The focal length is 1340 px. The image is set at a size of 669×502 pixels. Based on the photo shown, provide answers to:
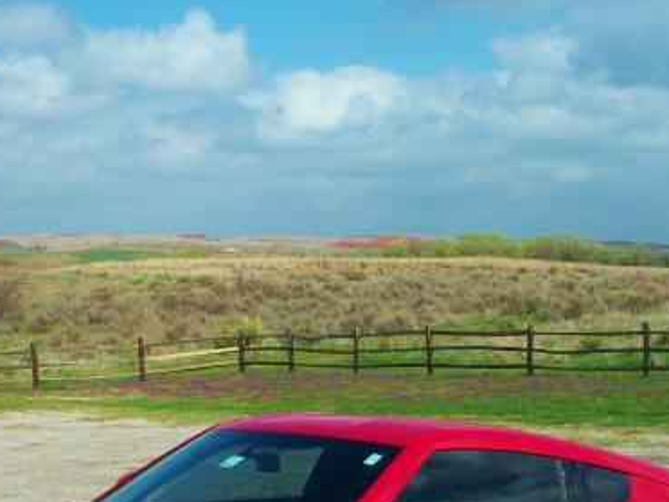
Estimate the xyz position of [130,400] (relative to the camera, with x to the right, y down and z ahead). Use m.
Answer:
(-4.19, 3.06, 27.12)

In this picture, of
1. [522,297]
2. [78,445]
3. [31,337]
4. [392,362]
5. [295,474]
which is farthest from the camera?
[522,297]

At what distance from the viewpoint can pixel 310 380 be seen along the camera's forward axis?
2938cm

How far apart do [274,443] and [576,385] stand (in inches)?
878

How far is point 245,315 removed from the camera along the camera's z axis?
6224 centimetres

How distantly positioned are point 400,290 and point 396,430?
68644mm

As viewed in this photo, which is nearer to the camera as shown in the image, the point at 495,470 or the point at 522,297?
the point at 495,470

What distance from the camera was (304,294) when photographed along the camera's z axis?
7207cm

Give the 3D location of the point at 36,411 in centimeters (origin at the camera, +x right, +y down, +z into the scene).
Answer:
(-569, 305, 2513)

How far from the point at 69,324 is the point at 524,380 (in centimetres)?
3447

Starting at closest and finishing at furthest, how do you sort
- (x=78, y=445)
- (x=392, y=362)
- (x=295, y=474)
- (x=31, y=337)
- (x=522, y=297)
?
(x=295, y=474)
(x=78, y=445)
(x=392, y=362)
(x=31, y=337)
(x=522, y=297)

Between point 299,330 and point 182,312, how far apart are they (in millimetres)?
10286

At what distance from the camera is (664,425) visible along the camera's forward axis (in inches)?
785

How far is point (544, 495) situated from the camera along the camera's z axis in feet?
16.4

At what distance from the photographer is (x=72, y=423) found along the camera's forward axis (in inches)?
872

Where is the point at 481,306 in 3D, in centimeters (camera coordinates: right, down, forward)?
(696, 268, 6403)

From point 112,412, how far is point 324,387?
5179mm

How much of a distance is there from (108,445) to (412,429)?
13.6 m

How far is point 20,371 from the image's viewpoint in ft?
119

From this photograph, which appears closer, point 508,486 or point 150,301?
point 508,486

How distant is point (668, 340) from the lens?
114ft

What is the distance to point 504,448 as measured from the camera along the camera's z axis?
5013mm

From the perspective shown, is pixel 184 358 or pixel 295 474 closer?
pixel 295 474
